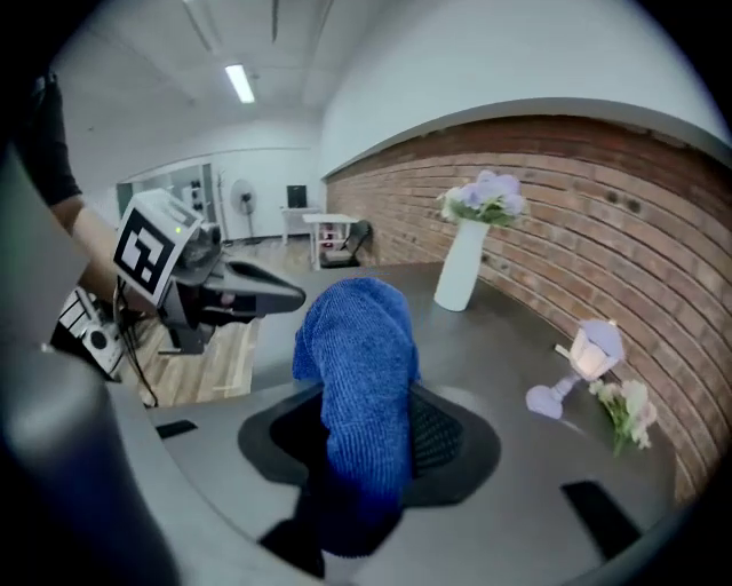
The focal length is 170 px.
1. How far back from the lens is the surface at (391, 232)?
approximately 129.1 cm
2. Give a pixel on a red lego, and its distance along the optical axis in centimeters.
I don't see the red lego anywhere in the frame.
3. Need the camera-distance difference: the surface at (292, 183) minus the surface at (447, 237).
approximately 252.2 cm
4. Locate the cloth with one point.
(356, 367)
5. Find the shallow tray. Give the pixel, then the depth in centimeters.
I don't see the shallow tray anywhere in the frame.
